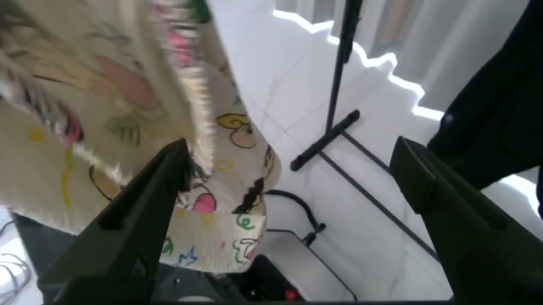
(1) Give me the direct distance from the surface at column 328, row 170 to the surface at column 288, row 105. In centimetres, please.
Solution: 37.0 centimetres or so.
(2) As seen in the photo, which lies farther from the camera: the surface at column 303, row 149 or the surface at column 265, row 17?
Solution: The surface at column 265, row 17, it's more distant.
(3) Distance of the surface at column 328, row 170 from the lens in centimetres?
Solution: I'd say 112.3 centimetres.
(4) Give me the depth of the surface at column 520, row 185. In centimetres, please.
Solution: It's roughly 100.8 centimetres from the lens.
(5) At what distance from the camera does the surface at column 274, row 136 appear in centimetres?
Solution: 121.9 centimetres, roughly.
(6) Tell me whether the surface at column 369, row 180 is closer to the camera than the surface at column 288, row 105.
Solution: Yes
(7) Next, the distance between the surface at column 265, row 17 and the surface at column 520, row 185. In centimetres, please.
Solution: I'd say 142.0 centimetres.
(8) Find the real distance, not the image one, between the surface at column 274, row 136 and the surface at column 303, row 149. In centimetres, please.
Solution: About 14.0 centimetres, straight-line.
